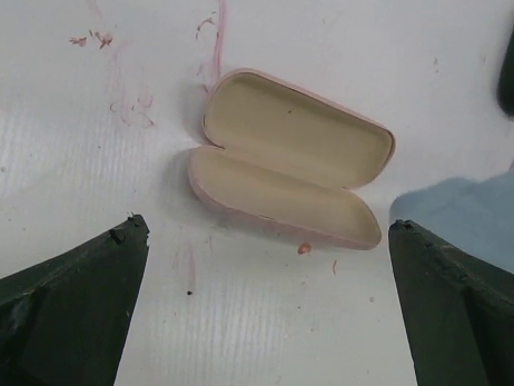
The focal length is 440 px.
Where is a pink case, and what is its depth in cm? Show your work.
Position in the image: (279, 167)
Edge pixels: (272, 229), (322, 98)
Apparent size = √((322 − 272)² + (229 − 98)²) = 140 px
Real size ≈ 10.1 cm
Depth = focal length × real size ÷ apparent size = 440 × 10.1 ÷ 140 = 31.7 cm
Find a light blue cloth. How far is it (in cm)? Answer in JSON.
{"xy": [480, 214], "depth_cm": 47.5}
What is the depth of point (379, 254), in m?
0.39
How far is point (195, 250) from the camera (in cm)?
30.4
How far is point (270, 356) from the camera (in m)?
0.33
